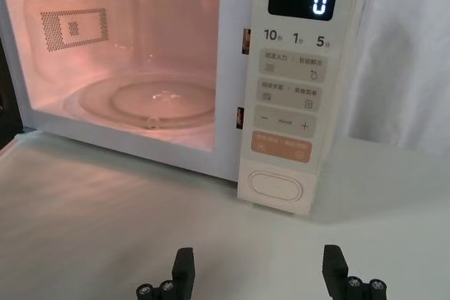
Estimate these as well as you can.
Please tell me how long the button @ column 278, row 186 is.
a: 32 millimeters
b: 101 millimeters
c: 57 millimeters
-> c
